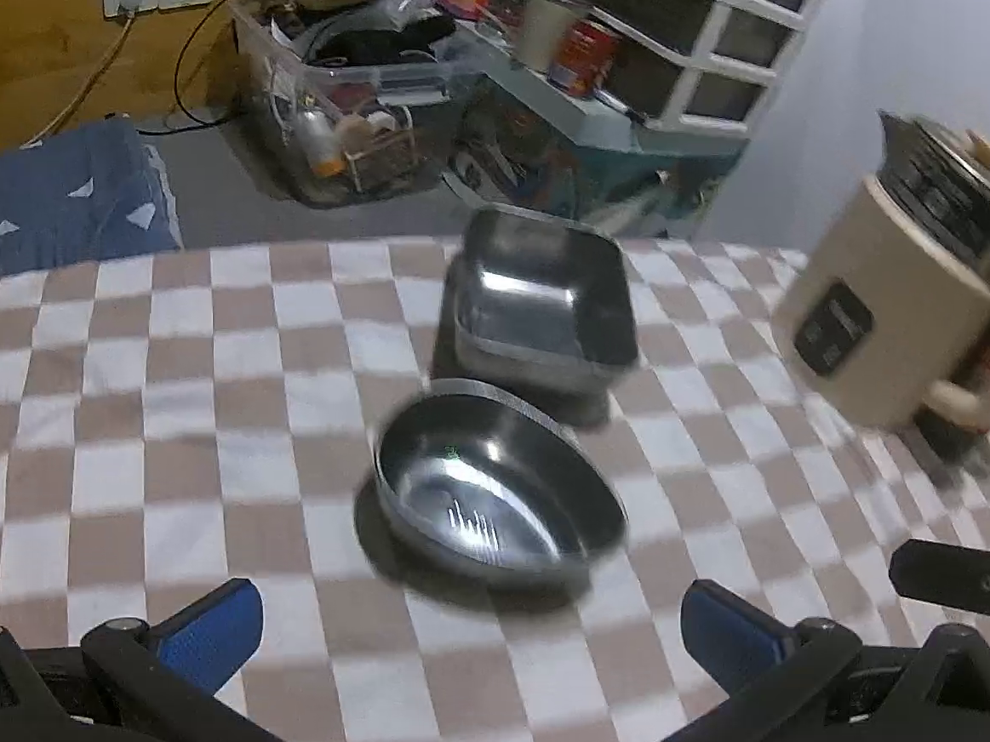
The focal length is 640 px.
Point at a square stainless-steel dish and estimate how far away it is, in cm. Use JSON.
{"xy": [542, 311], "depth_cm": 41.6}
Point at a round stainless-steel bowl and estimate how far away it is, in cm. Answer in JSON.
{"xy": [500, 493], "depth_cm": 31.0}
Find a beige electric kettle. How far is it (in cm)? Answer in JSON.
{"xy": [917, 319], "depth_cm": 35.5}
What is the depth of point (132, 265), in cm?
36.1
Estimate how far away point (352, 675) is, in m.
0.25
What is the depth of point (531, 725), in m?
0.26
